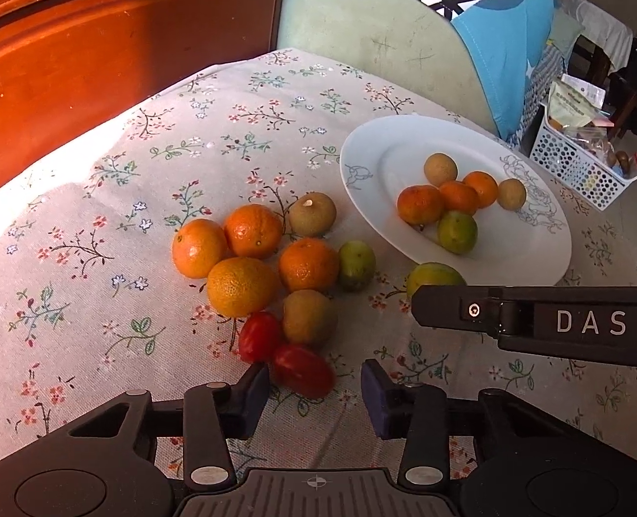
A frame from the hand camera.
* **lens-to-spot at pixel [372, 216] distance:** 23.3 centimeters
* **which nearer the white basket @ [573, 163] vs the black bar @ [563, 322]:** the black bar
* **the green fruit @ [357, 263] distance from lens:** 19.8 centimeters
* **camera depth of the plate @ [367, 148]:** 28.6 centimeters
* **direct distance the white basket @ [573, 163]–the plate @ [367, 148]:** 110.2 centimeters
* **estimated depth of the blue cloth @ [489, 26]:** 29.1 centimeters
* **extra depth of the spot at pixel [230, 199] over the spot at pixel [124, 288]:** 5.8 centimeters
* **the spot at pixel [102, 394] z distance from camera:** 14.5 centimeters
